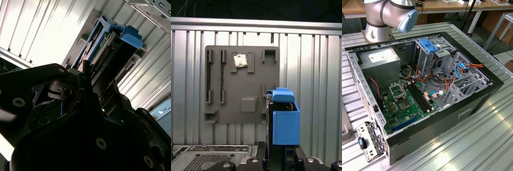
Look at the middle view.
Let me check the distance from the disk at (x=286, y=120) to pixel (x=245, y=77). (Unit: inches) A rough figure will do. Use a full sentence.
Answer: The Euclidean distance from the disk at (x=286, y=120) to pixel (x=245, y=77) measures 14 inches.
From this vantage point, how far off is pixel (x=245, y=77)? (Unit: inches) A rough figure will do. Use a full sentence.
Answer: The z-distance from the camera to pixel (x=245, y=77) is 18 inches.
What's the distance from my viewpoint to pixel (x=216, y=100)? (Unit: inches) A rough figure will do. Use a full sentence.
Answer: From where the picture was taken, pixel (x=216, y=100) is about 19 inches away.
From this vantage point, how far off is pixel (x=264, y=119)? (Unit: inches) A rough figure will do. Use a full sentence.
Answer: The z-distance from the camera to pixel (x=264, y=119) is 18 inches.
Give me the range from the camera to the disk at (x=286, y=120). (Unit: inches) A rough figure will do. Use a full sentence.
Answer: The camera depth at the disk at (x=286, y=120) is 5 inches.
